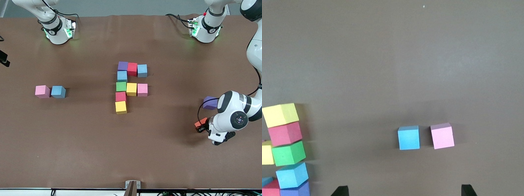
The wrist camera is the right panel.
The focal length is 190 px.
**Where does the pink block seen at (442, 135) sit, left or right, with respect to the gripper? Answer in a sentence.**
Relative to my fingers, the pink block seen at (442, 135) is on my right.

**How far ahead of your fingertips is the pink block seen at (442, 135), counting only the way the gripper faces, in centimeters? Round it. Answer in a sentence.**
The forward offset of the pink block seen at (442, 135) from the gripper's fingertips along the approach axis is 40 cm.

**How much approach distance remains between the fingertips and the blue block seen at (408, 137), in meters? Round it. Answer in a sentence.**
The gripper's remaining advance to be level with the blue block seen at (408, 137) is 0.40 m.

